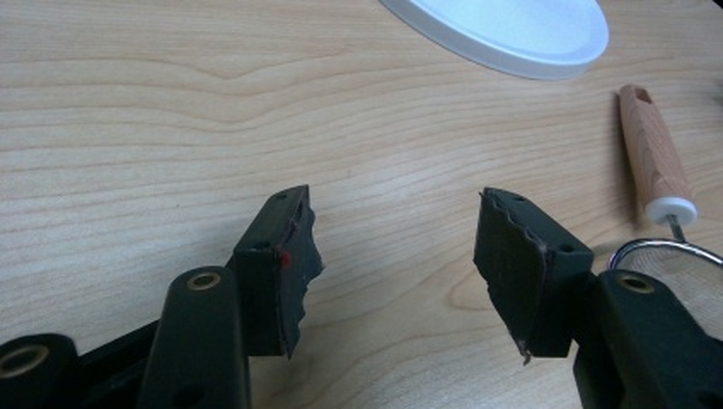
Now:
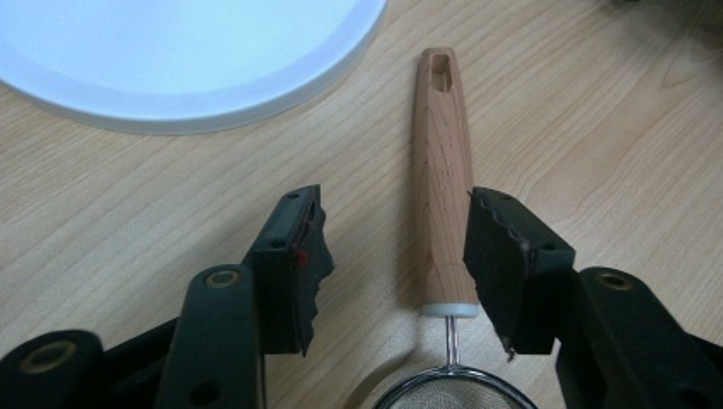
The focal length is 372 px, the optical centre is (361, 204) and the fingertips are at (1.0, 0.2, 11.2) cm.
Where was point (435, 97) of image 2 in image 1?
[643, 103]
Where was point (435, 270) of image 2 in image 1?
[663, 180]
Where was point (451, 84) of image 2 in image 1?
[650, 102]
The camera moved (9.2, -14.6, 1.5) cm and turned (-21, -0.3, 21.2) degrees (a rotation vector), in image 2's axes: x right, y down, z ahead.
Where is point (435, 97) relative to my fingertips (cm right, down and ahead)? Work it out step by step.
Match in image 1: (643, 103)
Lens distortion: small
Corrected for the turn = (643, 103) rotated by (21, 0.3, -21.2) degrees = (621, -200)
Shift in y = -200 - 97 = -297 px
Pixels from centre = -200 - 204 = -404 px
Depth = (focal length × move down - pixels from centre × move ahead) / shift = (372 × (-14.6) - (-404) × 1.5) / (-297) = (-5431.2 - (-606)) / (-297) = -4825.2 / (-297) = 16.2 cm
Right of the camera = (x - centre x) × depth / focal length = (435 - 361) × 16.2 / 372 = 3.2 cm
Down from the camera = (y - centre y) × depth / focal length = (97 - 204) × 16.2 / 372 = -4.7 cm
From the fingertips = (right, down, depth) - fingertips = (3.2, -4.7, 16.2) - (1.0, 0.2, 11.2) = (2.2, -4.9, 5.0) cm
Between the fingers? no
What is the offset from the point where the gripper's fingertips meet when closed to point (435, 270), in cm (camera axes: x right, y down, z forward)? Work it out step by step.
Match in image 1: (663, 180)
Lens distortion: small
Corrected for the turn = (663, 180) rotated by (21, 0.3, -21.2) degrees = (654, -98)
Shift in y = -98 - 270 = -368 px
Pixels from centre = -98 - 204 = -302 px
Depth = (focal length × move down - pixels from centre × move ahead) / shift = (372 × (-14.6) - (-302) × 1.5) / (-368) = (-5431.2 - (-453)) / (-368) = -4978.2 / (-368) = 13.5 cm
Right of the camera = (x - centre x) × depth / focal length = (435 - 361) × 13.5 / 372 = 2.7 cm
Down from the camera = (y - centre y) × depth / focal length = (270 - 204) × 13.5 / 372 = 2.4 cm
From the fingertips = (right, down, depth) - fingertips = (2.7, 2.4, 13.5) - (1.0, 0.2, 11.2) = (1.7, 2.2, 2.3) cm
Between the fingers? no
